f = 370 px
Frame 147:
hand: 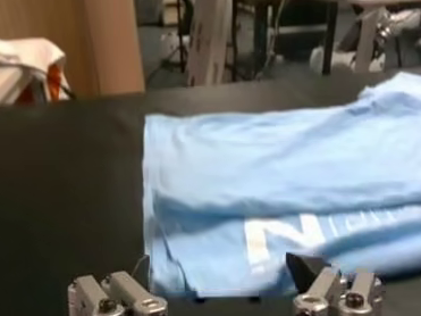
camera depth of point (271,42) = 403.7cm
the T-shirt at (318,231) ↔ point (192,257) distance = 10.0cm
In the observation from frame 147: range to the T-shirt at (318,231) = 29.0cm
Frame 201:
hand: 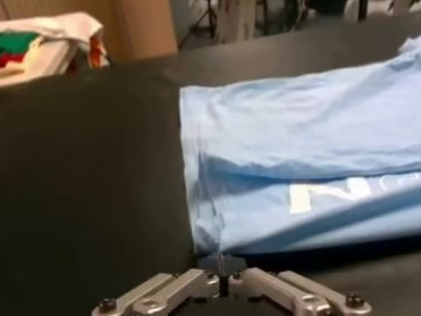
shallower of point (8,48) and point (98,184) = point (98,184)
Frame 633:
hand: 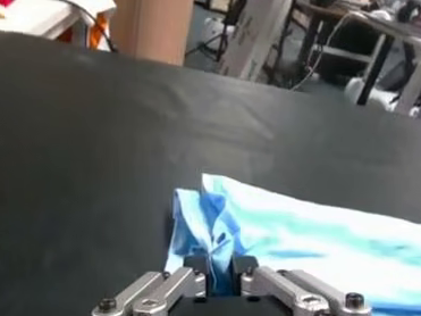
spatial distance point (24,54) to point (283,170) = 33.9cm
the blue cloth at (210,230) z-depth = 25.3cm
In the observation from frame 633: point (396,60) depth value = 308.7cm
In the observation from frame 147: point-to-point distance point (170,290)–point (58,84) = 102.8cm
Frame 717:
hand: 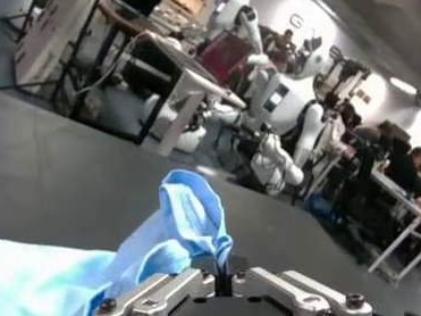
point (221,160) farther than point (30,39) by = 102.1cm
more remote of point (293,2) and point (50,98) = point (293,2)
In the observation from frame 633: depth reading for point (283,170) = 35.1cm
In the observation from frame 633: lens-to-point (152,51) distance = 164.0cm
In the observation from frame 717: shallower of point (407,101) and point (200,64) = point (200,64)
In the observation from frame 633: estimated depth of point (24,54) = 45.1cm
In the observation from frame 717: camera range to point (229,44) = 194.9cm
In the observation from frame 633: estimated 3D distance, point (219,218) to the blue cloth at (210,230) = 1.1cm
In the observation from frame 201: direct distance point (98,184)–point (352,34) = 46.9cm
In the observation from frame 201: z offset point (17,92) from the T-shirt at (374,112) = 22.4cm
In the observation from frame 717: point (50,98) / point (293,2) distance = 554.7cm
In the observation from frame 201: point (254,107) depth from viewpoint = 40.3cm
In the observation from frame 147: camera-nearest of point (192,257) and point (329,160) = point (192,257)
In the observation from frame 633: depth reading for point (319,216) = 27.8cm
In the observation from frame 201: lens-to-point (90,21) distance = 111.1cm
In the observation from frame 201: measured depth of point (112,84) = 56.4cm
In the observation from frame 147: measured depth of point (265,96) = 56.5cm
